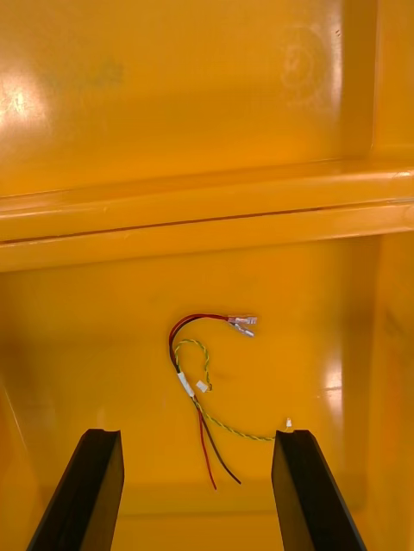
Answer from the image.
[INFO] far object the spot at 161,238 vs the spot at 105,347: spot at 105,347
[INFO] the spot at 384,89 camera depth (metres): 0.200
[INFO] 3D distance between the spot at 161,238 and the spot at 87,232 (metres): 0.038
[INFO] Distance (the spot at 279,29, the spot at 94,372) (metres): 0.271
